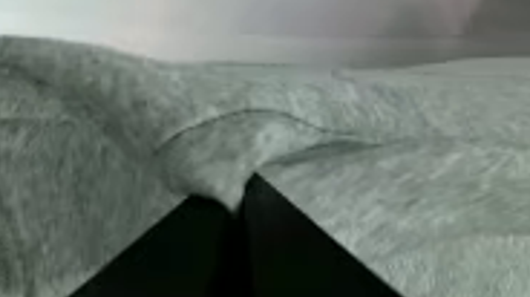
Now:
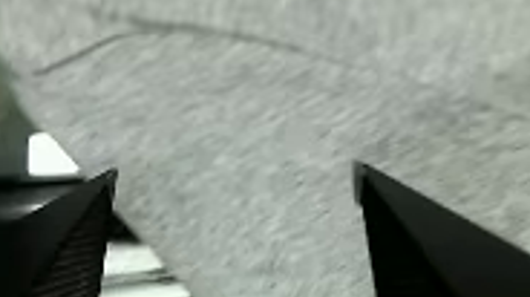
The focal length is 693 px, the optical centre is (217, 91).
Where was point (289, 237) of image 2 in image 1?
out of view
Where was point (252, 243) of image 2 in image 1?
out of view
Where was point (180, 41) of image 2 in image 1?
out of view
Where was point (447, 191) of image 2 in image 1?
out of view
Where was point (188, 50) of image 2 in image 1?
out of view
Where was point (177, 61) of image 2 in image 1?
out of view
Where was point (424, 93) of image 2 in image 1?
out of view
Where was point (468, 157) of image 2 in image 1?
out of view
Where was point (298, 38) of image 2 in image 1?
out of view
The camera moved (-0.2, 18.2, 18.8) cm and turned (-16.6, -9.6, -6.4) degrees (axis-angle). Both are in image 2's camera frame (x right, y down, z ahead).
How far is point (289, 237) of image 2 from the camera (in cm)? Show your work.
Match in image 1: out of view, so can't triangulate
Depth ≈ 27.0 cm
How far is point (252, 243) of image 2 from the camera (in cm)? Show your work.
Match in image 1: out of view, so can't triangulate
Depth ≈ 26.5 cm
